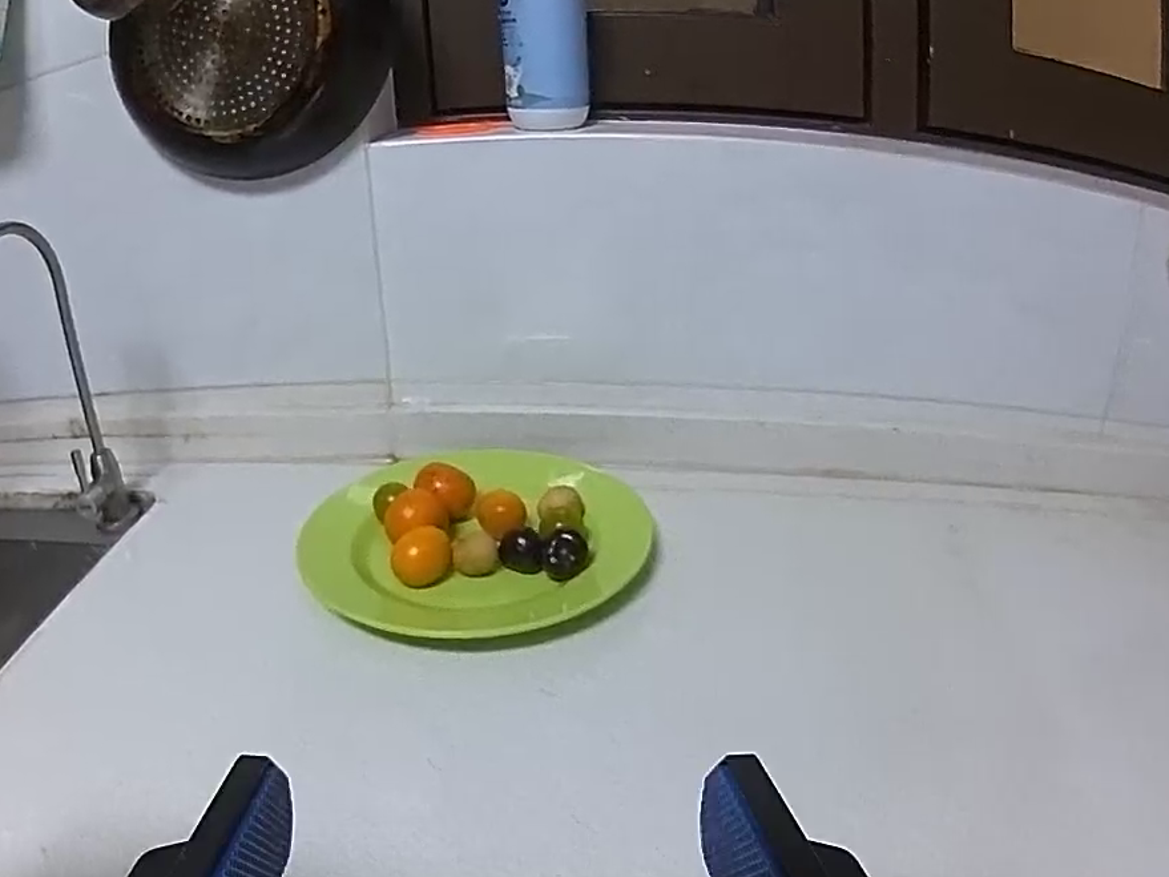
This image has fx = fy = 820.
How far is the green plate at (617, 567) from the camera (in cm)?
50.2
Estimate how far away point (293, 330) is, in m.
0.617
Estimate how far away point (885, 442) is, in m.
0.568
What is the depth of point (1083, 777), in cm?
31.6
